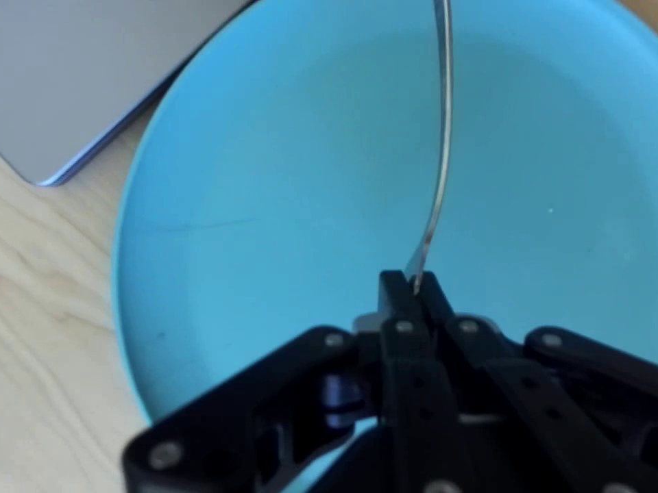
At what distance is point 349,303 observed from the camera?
7.56 inches

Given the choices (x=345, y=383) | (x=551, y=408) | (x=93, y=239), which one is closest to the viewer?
(x=551, y=408)

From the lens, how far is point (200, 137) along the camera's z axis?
194 mm

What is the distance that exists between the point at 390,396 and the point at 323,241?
0.338 ft

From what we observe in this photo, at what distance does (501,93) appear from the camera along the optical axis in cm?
19.7

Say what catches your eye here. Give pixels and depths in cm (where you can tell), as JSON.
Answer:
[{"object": "green plate", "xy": [284, 171], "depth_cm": 19.3}, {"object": "silver fork", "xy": [445, 129]}]

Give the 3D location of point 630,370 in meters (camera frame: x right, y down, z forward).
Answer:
(0.065, 0.027, 0.111)

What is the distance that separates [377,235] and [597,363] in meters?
0.095

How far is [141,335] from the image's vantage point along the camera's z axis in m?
0.190

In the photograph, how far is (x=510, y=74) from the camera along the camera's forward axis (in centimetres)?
19.8

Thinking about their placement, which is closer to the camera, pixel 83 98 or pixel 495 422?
pixel 495 422

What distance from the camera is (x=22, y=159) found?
0.191 m

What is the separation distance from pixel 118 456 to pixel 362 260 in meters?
0.140

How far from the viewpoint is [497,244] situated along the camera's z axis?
0.196 metres

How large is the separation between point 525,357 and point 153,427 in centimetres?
8.3

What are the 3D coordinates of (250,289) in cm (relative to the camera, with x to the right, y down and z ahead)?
(-3.0, 1.6, 18.9)

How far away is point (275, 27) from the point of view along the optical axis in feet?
0.643
